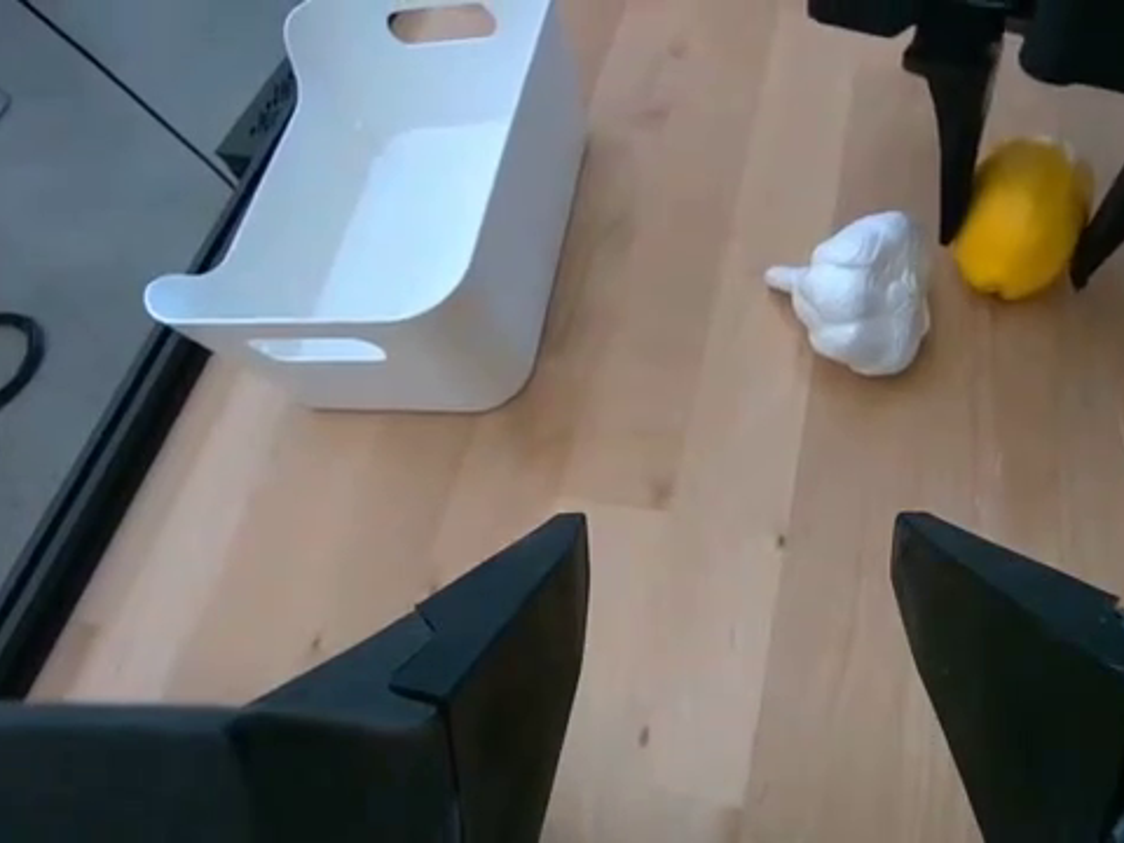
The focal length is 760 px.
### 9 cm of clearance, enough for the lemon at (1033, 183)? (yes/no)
Yes

